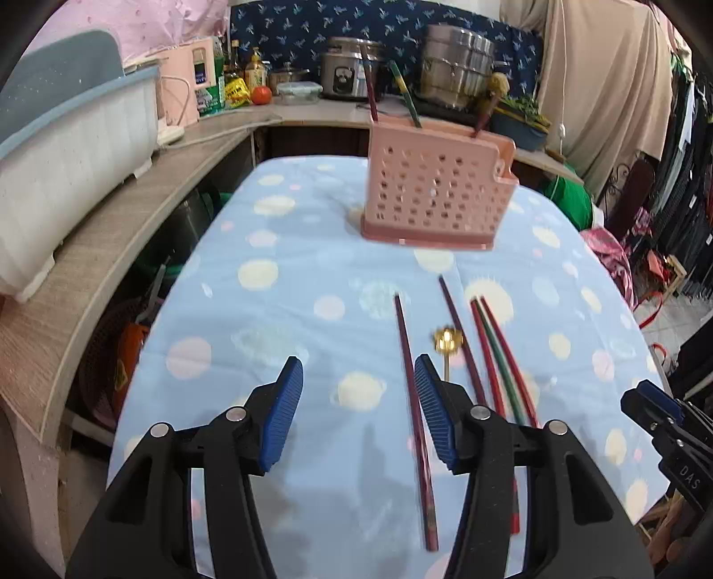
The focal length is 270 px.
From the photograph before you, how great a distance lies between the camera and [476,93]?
71.3 centimetres

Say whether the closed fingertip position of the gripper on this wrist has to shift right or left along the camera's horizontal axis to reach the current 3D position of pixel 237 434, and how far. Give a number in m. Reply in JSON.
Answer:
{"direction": "left", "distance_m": 0.036}

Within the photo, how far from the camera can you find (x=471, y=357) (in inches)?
9.04

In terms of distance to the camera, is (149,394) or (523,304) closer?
(149,394)

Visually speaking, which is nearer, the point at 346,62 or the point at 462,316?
the point at 462,316

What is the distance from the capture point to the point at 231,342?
0.738 feet

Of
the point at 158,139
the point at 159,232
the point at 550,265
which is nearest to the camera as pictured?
the point at 550,265

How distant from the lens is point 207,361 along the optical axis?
20.9 centimetres

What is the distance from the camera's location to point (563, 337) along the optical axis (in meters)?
0.25

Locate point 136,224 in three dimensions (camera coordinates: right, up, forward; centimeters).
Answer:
(-25.1, 7.3, 23.1)

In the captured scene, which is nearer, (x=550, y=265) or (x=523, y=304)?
(x=523, y=304)

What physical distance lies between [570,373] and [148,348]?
438 mm

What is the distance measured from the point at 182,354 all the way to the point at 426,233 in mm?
300

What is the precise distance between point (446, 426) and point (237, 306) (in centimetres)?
23.1

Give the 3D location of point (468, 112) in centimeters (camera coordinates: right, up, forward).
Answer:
(39.7, 63.4, 77.5)

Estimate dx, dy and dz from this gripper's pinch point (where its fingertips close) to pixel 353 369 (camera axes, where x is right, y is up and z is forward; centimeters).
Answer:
(-0.3, -3.2, 9.0)

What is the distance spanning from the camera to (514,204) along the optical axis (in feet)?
1.49

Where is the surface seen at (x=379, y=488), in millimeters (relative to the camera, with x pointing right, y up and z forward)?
(15, -141, 156)

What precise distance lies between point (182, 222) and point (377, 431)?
563mm

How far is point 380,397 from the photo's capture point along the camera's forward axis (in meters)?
0.20

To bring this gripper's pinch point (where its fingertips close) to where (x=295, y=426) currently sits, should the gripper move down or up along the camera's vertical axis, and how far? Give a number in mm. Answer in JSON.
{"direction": "down", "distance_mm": 69}

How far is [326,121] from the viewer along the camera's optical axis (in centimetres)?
61.9

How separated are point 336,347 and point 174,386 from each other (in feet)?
0.50

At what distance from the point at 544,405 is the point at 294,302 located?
10.45 inches

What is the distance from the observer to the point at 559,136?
2.447 feet

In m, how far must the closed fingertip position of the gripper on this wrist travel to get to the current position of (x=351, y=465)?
0.10

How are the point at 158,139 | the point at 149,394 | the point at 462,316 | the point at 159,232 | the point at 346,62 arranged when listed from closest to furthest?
the point at 149,394
the point at 462,316
the point at 158,139
the point at 159,232
the point at 346,62
